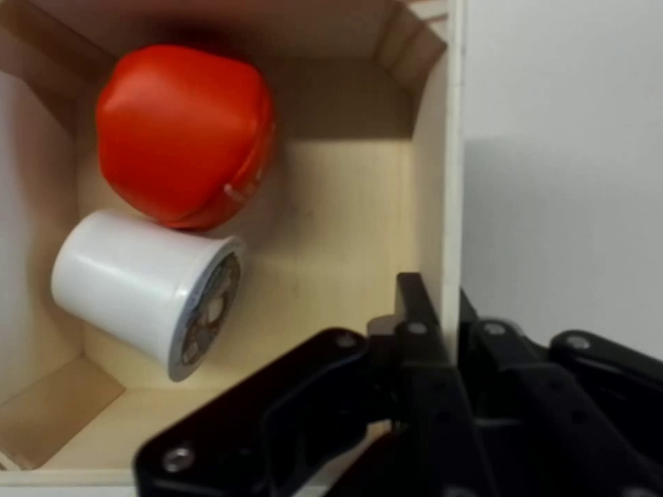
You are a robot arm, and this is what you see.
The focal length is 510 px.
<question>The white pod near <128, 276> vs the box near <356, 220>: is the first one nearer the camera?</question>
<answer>yes</answer>
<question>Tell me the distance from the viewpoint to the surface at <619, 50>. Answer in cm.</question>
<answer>22.3cm</answer>
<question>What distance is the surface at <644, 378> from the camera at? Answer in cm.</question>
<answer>10.6cm</answer>
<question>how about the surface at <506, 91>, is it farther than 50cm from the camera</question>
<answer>no</answer>
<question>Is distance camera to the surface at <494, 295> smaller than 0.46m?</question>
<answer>yes</answer>
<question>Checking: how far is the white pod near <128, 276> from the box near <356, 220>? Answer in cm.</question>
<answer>8.2cm</answer>
